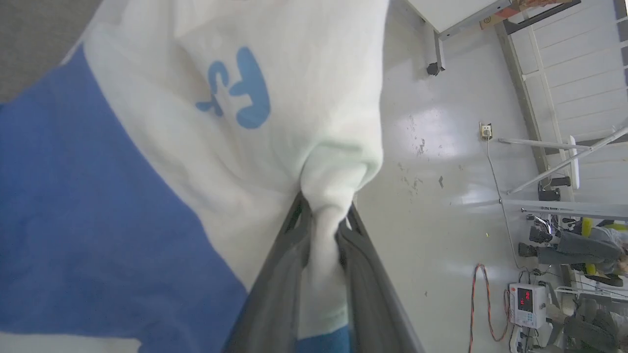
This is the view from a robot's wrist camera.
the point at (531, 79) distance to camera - 2.63 m
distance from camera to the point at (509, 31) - 2.47 m
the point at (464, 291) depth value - 1.23 m
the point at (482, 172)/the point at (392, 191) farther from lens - the point at (482, 172)
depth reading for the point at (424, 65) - 1.26 m
